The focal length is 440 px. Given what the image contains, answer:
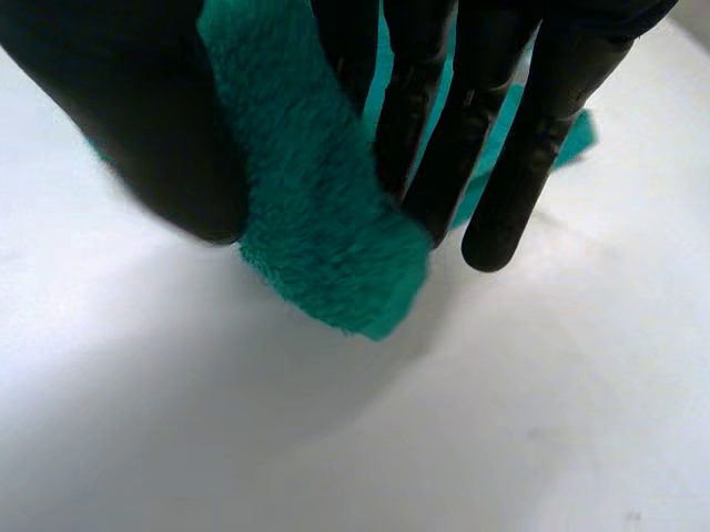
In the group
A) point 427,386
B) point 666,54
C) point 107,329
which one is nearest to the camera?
point 107,329

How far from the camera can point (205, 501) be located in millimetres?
115

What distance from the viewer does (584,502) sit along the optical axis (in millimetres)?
154

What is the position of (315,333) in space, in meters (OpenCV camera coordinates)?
(-0.012, 0.025, 0.152)

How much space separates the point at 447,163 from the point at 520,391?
0.097m

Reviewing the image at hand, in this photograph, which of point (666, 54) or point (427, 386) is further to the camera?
point (666, 54)

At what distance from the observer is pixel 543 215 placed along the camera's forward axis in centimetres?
23.4

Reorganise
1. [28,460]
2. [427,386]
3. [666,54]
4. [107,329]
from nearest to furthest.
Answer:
1. [28,460]
2. [107,329]
3. [427,386]
4. [666,54]

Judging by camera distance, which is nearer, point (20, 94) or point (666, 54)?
point (20, 94)

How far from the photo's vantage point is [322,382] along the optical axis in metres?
0.143

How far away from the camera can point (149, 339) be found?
0.434 feet

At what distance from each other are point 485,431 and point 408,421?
3.0 cm

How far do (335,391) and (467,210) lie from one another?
0.116 meters

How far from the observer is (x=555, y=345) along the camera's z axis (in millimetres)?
189

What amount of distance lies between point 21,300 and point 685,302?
0.301 meters

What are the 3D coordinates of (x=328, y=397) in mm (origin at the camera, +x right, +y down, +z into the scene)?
(-7, 44, 142)

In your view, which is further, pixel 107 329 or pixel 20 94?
pixel 20 94

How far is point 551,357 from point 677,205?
0.188 metres

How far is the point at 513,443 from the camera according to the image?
0.156 meters

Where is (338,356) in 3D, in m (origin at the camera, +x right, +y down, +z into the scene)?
(-0.004, 0.032, 0.151)

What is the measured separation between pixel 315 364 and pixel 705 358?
0.204 metres

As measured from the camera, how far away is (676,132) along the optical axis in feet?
1.161

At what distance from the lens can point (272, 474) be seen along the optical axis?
124 mm
